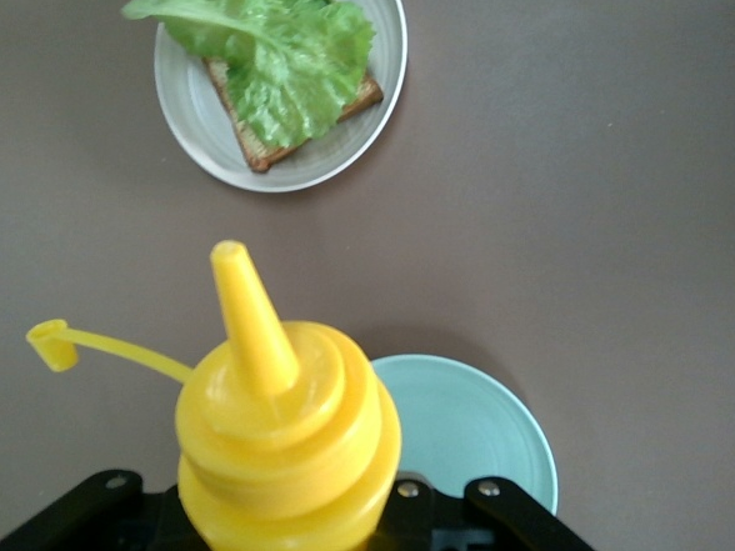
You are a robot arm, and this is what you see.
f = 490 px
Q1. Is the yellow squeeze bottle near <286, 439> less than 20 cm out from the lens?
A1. yes

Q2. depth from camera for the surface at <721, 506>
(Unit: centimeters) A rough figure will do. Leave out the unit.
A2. 35

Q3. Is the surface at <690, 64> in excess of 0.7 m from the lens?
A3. no

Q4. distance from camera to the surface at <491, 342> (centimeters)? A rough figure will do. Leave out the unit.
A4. 37

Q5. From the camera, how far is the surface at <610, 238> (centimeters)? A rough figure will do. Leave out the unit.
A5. 35

